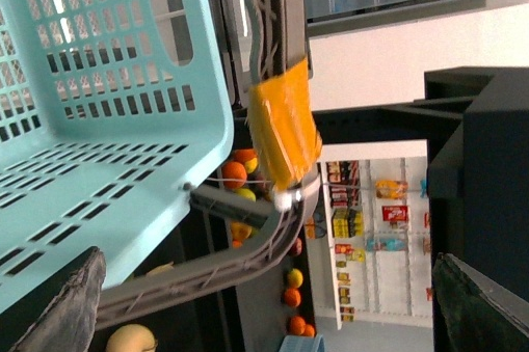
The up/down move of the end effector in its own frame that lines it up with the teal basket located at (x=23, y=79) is 2.0 in down.
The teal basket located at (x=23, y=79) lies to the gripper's left.
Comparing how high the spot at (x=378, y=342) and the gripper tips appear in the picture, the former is lower.
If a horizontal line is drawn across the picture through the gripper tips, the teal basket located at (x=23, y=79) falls above it.
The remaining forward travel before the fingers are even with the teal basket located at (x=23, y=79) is 12.6 in.
